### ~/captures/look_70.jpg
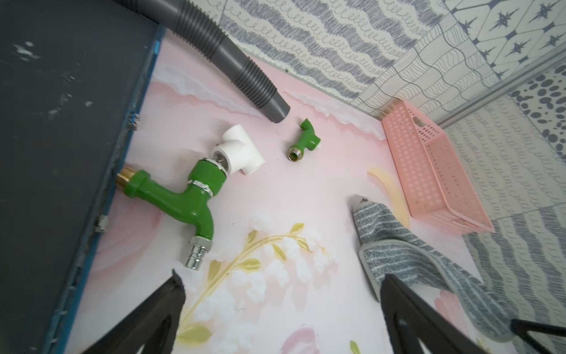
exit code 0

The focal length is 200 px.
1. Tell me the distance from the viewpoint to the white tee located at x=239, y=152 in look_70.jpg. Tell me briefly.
26.5 cm from the camera.
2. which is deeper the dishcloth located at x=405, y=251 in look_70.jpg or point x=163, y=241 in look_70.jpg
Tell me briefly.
My answer is the dishcloth located at x=405, y=251 in look_70.jpg.
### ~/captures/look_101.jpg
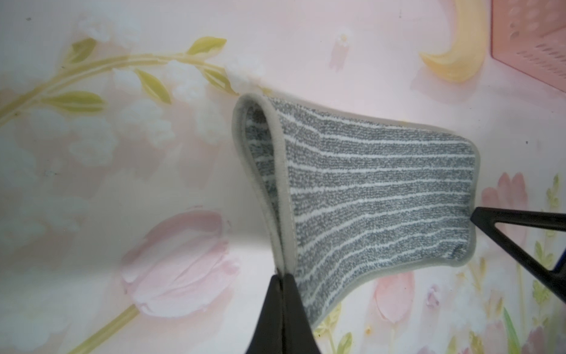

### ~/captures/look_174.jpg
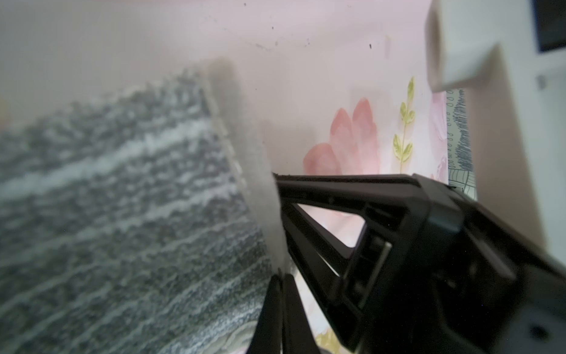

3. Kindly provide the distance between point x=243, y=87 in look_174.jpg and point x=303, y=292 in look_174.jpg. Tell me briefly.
That's roughly 15.4 cm.
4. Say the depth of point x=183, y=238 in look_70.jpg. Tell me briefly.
The camera is 22.3 cm from point x=183, y=238 in look_70.jpg.
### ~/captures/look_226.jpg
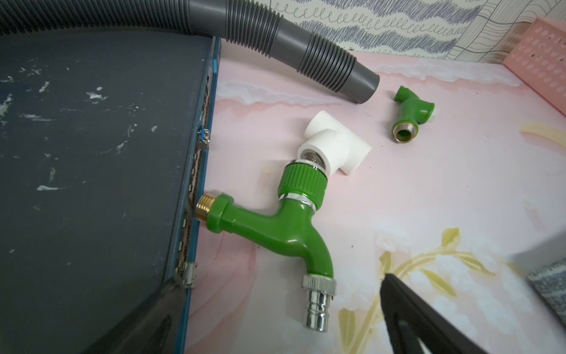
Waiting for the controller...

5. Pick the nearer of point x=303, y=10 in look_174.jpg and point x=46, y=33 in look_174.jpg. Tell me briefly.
point x=46, y=33 in look_174.jpg
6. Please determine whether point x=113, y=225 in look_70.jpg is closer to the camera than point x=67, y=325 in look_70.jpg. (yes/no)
No
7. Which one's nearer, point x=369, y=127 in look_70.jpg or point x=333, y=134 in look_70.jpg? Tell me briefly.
Point x=333, y=134 in look_70.jpg is closest.
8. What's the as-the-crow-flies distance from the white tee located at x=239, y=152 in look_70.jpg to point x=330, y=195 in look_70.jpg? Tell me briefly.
Around 19.3 cm.
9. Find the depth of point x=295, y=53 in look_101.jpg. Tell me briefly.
That's 17.3 cm.
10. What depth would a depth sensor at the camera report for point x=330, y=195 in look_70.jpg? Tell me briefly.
Point x=330, y=195 in look_70.jpg sits about 37.8 cm away.
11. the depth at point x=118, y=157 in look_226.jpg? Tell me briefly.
I'd say 14.0 cm.
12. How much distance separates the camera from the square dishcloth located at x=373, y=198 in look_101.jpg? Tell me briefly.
The square dishcloth located at x=373, y=198 in look_101.jpg sits about 19.5 cm away.
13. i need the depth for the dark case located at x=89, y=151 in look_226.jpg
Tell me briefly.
Somewhere near 14.0 cm.
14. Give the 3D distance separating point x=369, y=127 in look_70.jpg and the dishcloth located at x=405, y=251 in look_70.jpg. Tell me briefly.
About 35.6 cm.
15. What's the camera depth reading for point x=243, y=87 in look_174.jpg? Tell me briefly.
Somewhere near 11.8 cm.
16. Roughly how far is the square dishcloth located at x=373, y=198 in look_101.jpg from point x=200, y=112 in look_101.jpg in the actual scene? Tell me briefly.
Estimated: 16.5 cm.
